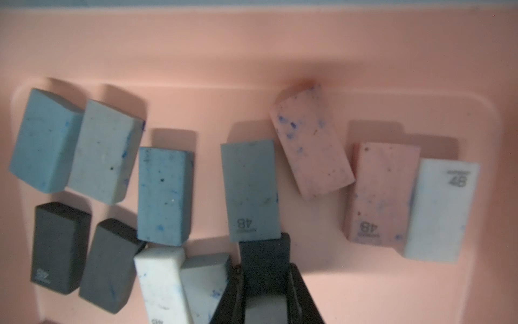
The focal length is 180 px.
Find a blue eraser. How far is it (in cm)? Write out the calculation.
Position in the image: (164, 165)
Edges: (163, 244), (166, 149)
Span in the image = sqrt((166 - 163)**2 + (244 - 149)**2) = 95 px
Actual span ~ 4.4 cm
Depth = focal length * actual span / span in the image = 180 * 4.4 / 95 = 8.3 cm
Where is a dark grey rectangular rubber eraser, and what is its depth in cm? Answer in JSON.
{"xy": [62, 223], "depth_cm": 9.9}
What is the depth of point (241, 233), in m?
0.084
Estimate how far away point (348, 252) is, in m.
0.099
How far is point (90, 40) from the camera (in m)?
0.073
